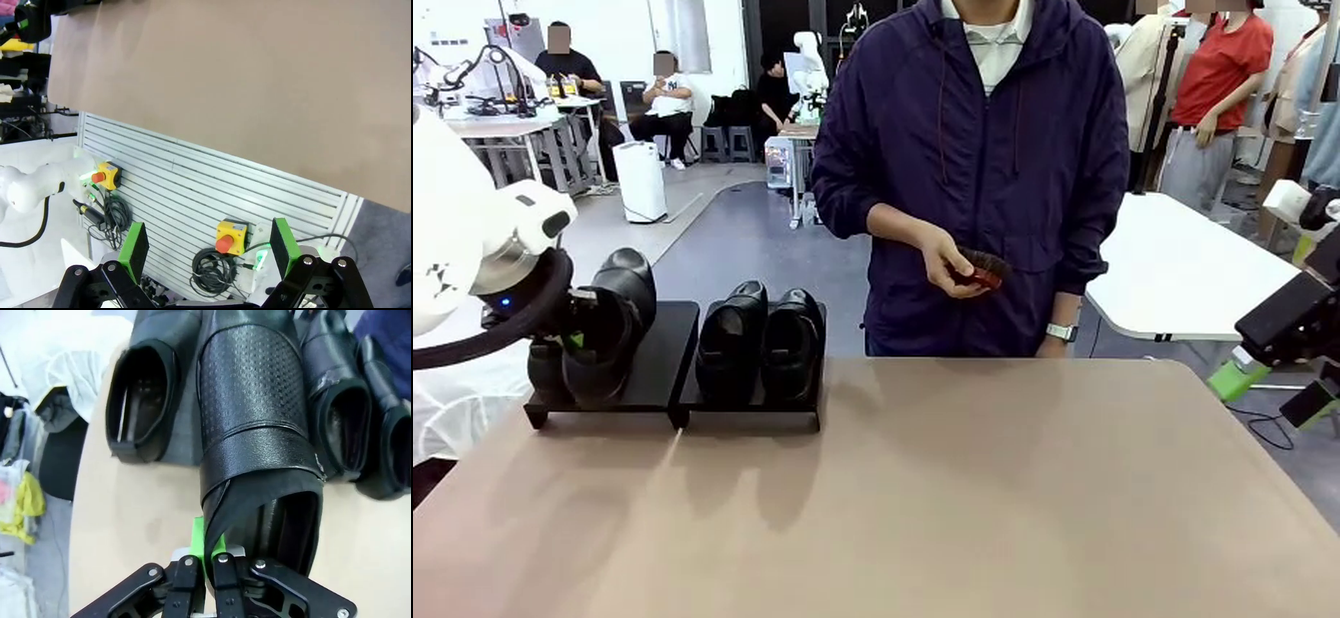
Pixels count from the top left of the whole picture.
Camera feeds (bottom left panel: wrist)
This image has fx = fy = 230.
| Euclidean distance the stand at (187,429) to the surface at (131,547) | 212 millimeters |
| Euclidean distance the surface at (232,448) to the surface at (325,511) | 344 millimeters |
| Euclidean distance the surface at (284,424) to the surface at (227,464) | 37 millimeters |
| Euclidean distance the surface at (191,468) to the surface at (236,454) | 273 millimeters |
| farthest of the surface at (325,511) and the stand at (187,429) | The surface at (325,511) |
| the surface at (284,424) vs the surface at (191,468) nearer camera | The surface at (284,424) |
